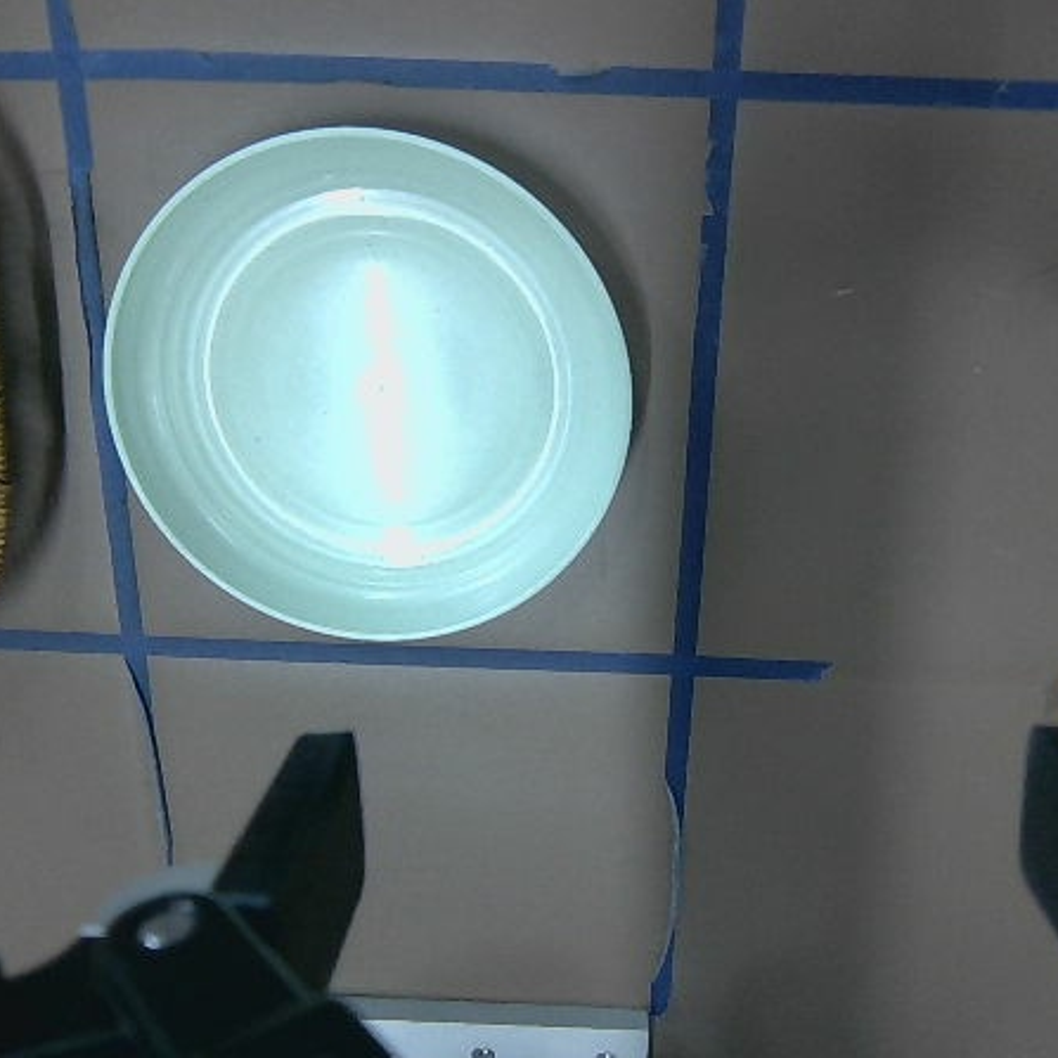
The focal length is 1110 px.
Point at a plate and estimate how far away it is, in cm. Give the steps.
Pixel: (368, 358)
Opposite edges: (105, 383), (628, 383)
Size in the image = 628 − 105 = 523 px
Actual size ≈ 19.6 cm
Depth = focal length × actual size / size in the image = 1110 × 19.6 / 523 = 41.6 cm
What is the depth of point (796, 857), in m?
0.51
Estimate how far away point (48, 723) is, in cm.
49.3
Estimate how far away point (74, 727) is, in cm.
49.3
